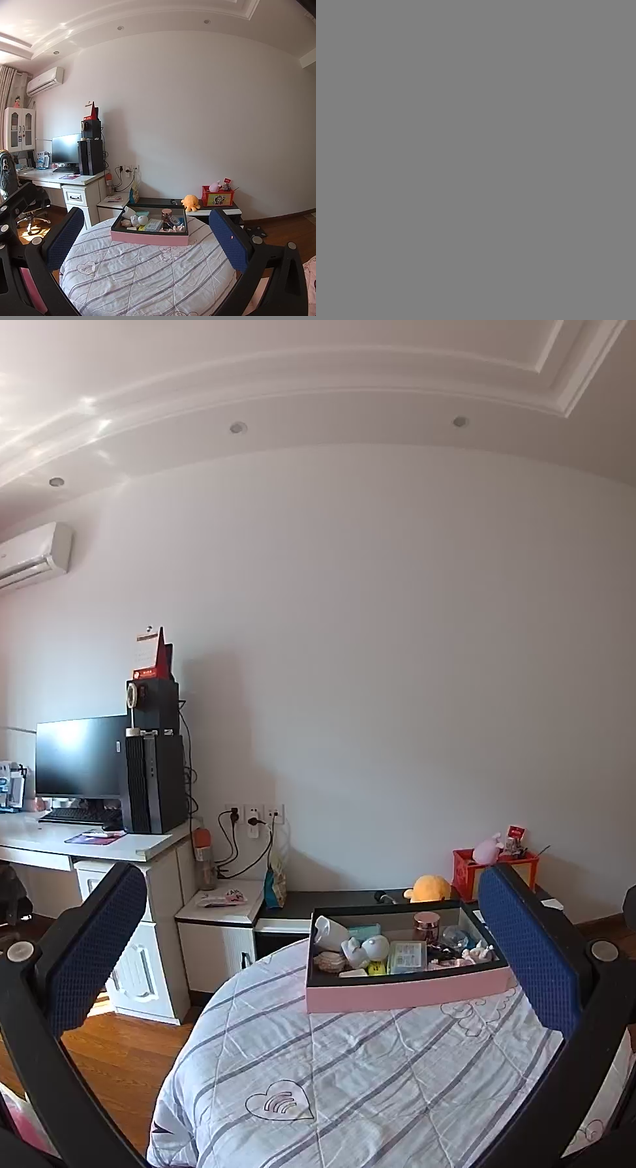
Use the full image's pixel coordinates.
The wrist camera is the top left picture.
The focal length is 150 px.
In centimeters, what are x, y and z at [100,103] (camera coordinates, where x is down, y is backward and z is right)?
(-69.9, -171.3, -71.6)

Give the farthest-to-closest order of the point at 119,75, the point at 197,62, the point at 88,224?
the point at 119,75, the point at 197,62, the point at 88,224

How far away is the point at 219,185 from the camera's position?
1468 mm

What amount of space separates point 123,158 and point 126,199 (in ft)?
1.584

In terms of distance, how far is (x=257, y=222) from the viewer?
158.7 cm

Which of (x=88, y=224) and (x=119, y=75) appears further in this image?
(x=119, y=75)

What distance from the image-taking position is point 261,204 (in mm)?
1581

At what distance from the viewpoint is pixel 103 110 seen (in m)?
1.715

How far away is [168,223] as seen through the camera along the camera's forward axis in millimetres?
595

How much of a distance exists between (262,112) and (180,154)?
1210 mm

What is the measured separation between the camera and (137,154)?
1.713 meters

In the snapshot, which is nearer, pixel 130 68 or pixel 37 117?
pixel 130 68

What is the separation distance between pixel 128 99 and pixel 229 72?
1317 millimetres

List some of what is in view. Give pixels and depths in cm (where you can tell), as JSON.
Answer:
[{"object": "striped quilt", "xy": [143, 270], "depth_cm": 34.6}, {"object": "shallow pink box", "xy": [148, 239], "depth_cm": 47.2}, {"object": "office chair", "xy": [42, 200], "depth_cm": 144.5}, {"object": "red box", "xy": [217, 196], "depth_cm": 143.3}, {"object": "white desk", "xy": [62, 178], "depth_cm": 130.8}, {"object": "blue-green packet", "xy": [142, 213]}]

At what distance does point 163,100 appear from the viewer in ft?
5.334

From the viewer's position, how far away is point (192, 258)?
0.392 m

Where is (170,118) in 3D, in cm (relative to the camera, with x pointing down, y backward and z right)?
(-44.1, -163.6, 14.9)

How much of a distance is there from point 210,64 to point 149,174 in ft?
5.134
